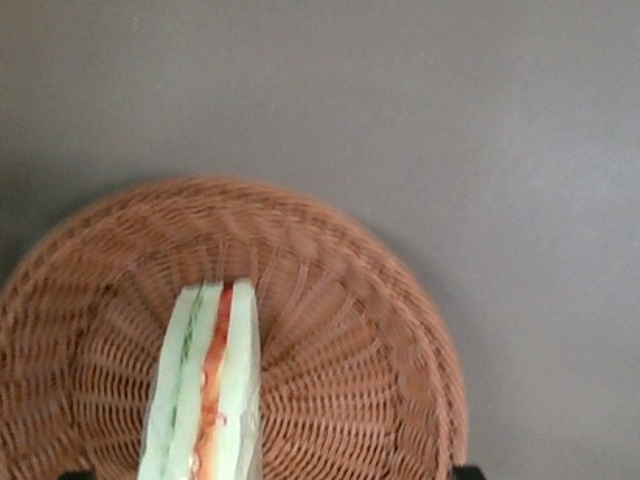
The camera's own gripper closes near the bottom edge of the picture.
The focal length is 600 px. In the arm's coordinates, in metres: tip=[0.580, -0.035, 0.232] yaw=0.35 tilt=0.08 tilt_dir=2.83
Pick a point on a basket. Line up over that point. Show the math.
Basket: at (351, 364)
Spot straight below the gripper: (355, 323)
Gap right in the picture ≈ -0.002 m
Gap up in the picture ≈ -0.027 m
Picture right, in the arm's axes = (cos(yaw), sin(yaw)) = (cos(0.35), sin(0.35)) = (0.939, 0.343)
Picture up, in the arm's axes = (-sin(yaw), cos(yaw)) = (-0.343, 0.939)
Move = gap right * picture right + gap up * picture up = -0.002 * (0.939, 0.343) + (-0.027) * (-0.343, 0.939) = (0.007, -0.026) m
Goal = tip + move = (0.580, -0.035) + (0.007, -0.026) = (0.587, -0.061) m
Distance to move = sqrt(0.007^2 + (-0.026)^2) = 0.027 m
Already lined up (within 0.02 m)? 0.027 >= 0.02, so no
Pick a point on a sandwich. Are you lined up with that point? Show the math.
Sandwich: at (201, 420)
Spot straight below the gripper: (355, 323)
Gap right in the picture ≈ -0.076 m
Gap up in the picture ≈ -0.036 m
Picture right, in the arm's axes = (cos(yaw), sin(yaw)) = (cos(0.35), sin(0.35)) = (0.939, 0.343)
Picture up, in the arm's axes = (-sin(yaw), cos(yaw)) = (-0.343, 0.939)
Move = gap right * picture right + gap up * picture up = -0.076 * (0.939, 0.343) + (-0.036) * (-0.343, 0.939) = (-0.059, -0.060) m
Goal = tip + move = (0.580, -0.035) + (-0.059, -0.060) = (0.521, -0.095) m
Distance to move = sqrt((-0.059)^2 + (-0.060)^2) = 0.084 m
Lined up (within 0.02 m)? 0.084 >= 0.02, so no
